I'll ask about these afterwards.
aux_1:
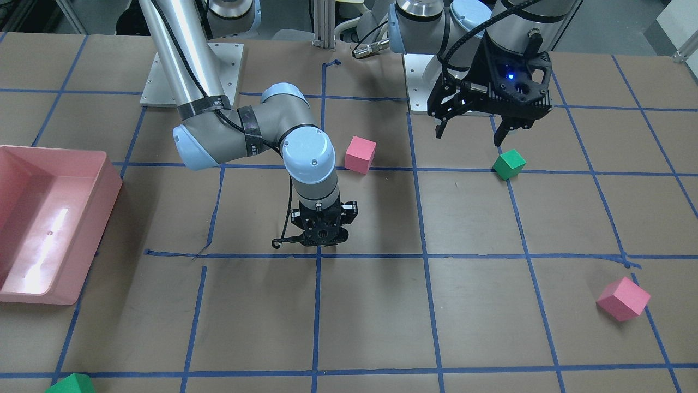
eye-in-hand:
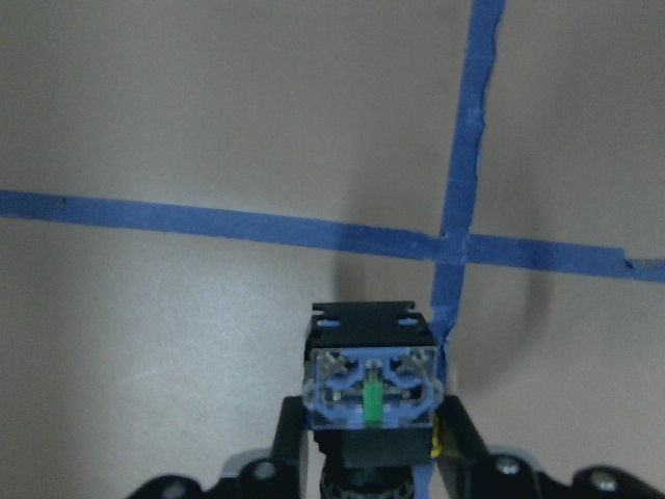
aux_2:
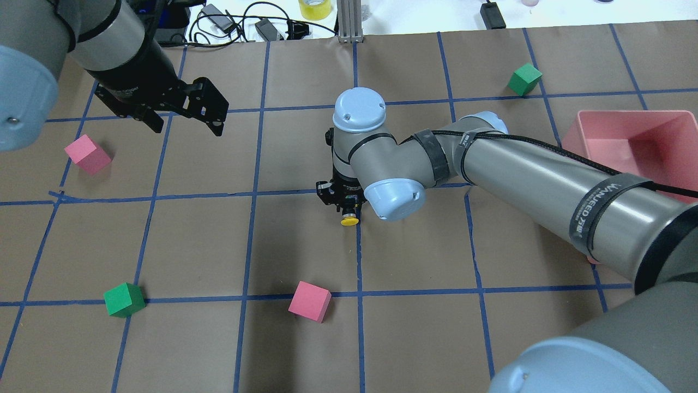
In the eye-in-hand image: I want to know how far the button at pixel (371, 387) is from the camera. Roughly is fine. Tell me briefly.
Close to 136 mm.
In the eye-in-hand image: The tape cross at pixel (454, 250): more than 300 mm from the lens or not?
no
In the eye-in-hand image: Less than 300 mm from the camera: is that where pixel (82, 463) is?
yes
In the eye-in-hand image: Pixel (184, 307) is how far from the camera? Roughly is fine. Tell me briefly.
Around 175 mm.
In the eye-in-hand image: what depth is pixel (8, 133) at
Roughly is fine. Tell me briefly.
About 170 mm from the camera.
